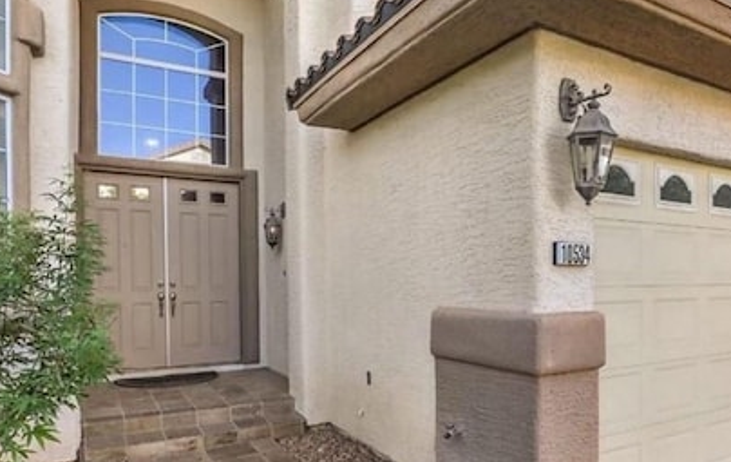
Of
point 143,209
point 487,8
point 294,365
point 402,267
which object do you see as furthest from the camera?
point 143,209

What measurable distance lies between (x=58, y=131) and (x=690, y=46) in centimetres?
511

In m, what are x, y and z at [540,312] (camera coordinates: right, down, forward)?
(1.04, 0.49, 3.27)

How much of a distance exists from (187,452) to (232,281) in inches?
113

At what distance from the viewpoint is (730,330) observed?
437 cm

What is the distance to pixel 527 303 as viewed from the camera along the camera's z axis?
3.33 metres

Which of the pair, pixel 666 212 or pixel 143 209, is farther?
pixel 143 209

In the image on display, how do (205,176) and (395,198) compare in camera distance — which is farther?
(205,176)

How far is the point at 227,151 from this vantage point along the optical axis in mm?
8017

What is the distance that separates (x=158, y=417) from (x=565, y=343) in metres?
4.06

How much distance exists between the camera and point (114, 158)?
24.1 ft

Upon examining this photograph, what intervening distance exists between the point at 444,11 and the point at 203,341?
5782mm

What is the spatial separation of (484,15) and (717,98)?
217 cm

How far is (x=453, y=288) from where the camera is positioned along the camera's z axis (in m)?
4.07

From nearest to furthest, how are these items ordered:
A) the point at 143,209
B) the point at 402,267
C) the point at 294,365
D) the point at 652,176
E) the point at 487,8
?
1. the point at 487,8
2. the point at 652,176
3. the point at 402,267
4. the point at 294,365
5. the point at 143,209

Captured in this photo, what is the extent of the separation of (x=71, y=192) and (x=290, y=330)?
2566mm

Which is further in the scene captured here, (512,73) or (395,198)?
(395,198)

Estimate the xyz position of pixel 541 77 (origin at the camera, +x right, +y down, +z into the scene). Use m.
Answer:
(1.06, -0.92, 3.29)

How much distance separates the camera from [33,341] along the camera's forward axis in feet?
13.9

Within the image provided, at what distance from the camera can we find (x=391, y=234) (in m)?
4.93

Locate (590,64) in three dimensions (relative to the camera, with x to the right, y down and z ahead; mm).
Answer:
(1438, -1060, 3483)

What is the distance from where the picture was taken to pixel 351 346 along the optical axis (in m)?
5.58

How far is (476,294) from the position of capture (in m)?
3.81
